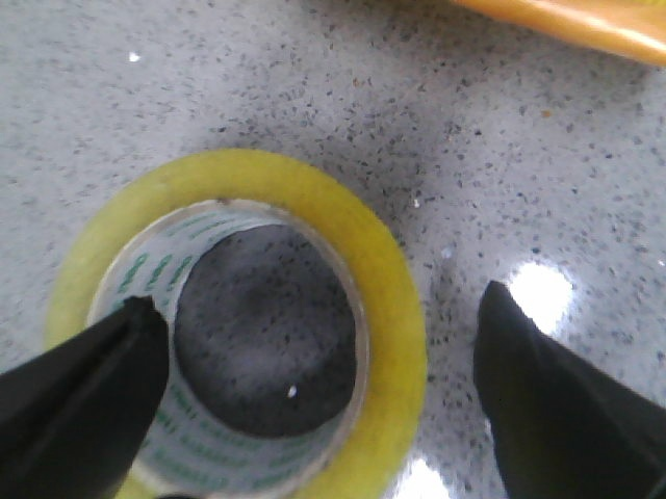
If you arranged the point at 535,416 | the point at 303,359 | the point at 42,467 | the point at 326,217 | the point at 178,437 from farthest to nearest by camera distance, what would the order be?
the point at 303,359 > the point at 178,437 > the point at 326,217 > the point at 535,416 > the point at 42,467

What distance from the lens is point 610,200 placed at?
0.564 ft

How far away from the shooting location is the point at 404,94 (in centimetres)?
18.8

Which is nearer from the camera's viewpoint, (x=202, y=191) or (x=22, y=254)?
(x=202, y=191)

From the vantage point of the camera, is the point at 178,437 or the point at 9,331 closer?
the point at 178,437

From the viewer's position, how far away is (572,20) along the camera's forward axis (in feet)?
0.38

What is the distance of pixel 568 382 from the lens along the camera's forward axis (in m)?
0.08

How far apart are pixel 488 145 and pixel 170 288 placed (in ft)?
0.41

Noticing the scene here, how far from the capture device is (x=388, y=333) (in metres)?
0.13

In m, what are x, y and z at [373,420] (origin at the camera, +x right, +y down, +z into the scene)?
(0.010, 0.050, 0.131)

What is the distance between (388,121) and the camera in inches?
7.40

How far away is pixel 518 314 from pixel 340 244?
2.06 inches

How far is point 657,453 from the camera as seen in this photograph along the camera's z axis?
6.3 cm

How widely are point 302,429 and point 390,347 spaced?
69 mm

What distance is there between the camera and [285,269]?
18.9 centimetres

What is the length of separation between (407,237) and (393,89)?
2.17 inches

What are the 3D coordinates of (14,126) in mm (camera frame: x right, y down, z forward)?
(-134, -42, 216)

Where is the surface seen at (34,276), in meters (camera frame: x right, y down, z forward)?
(-0.120, 0.020, 0.207)

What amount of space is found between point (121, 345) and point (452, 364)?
0.12 metres

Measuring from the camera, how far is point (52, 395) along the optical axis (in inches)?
2.80

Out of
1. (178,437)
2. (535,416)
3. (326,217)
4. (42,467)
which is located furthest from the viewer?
(178,437)

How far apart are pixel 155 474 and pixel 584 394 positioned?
11.6cm
